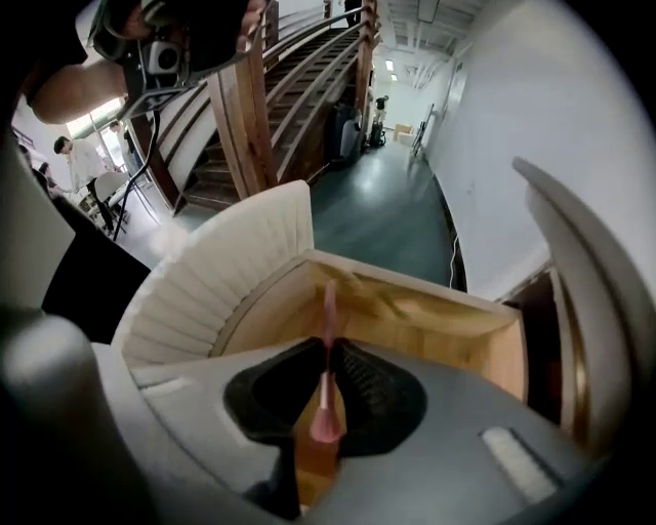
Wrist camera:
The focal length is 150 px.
How much deeper does the point at [402, 151] sit in the image than the point at [407, 211]? I need it in feet. Leave out the unit.
4.5
Does the point at [332, 250] appear deeper in the image than the point at [314, 188]?
no
I need to know: is the point at [275, 123] over 6 feet from the camera?
no
